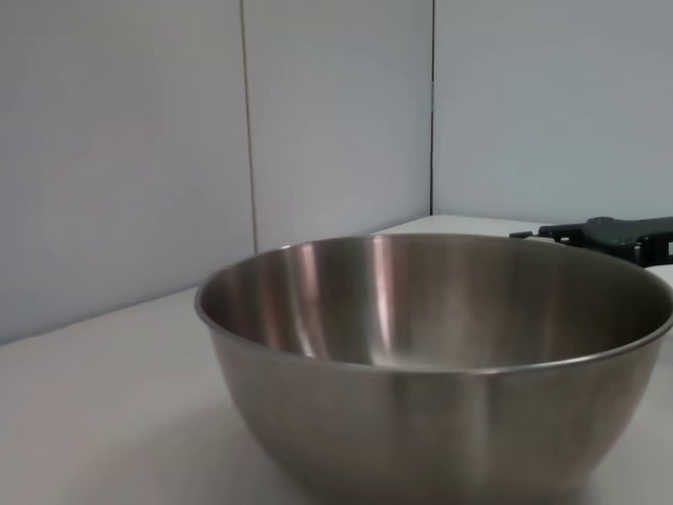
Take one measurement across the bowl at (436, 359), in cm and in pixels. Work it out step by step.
True size ≈ 16.3 cm
Edges: (222, 369), (652, 369)
Apparent size = 652 − 222 = 430 px
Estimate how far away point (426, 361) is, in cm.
40.4
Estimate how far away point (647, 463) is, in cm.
31.3
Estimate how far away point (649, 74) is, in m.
0.782
